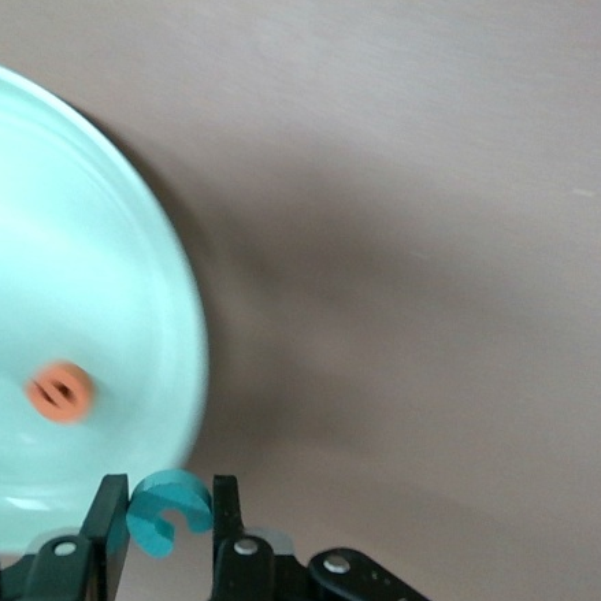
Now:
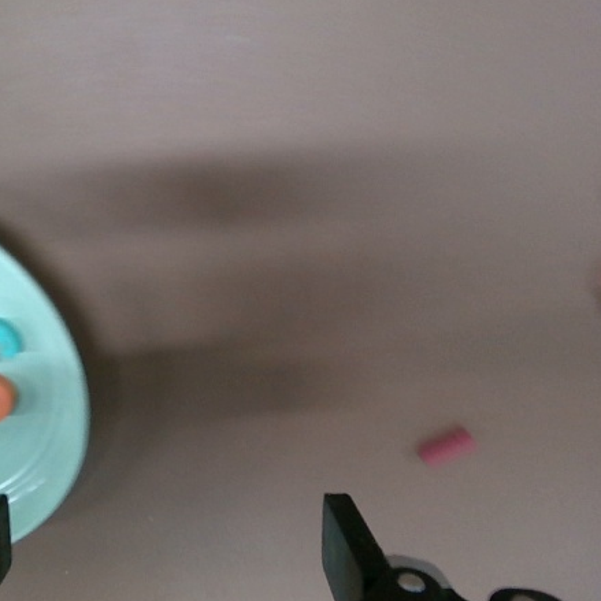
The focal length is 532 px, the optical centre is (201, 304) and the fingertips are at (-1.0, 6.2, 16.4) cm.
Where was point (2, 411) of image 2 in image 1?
[68, 414]
